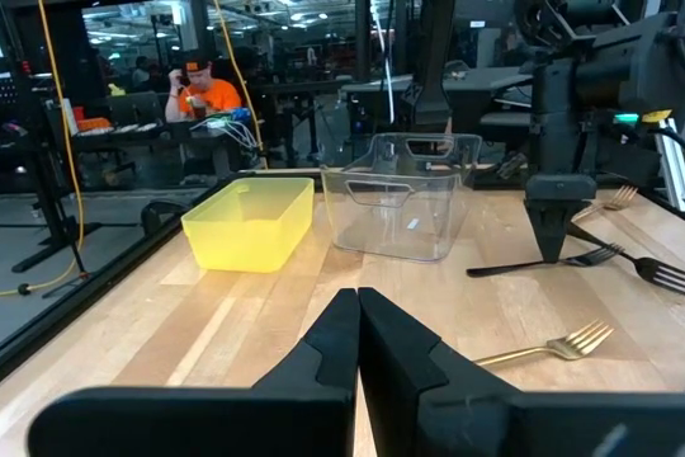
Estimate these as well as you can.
**Question:** To get the gold fork seen at column 572, row 347 more centred, should the arm rotate the camera a bit left? Answer in JSON.
**Answer:** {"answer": "no"}

**Question:** Which way must the camera pan, left or right, for the gold fork seen at column 572, row 347 to leave the frame without ever passing the middle? Answer in JSON.
**Answer:** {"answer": "left"}

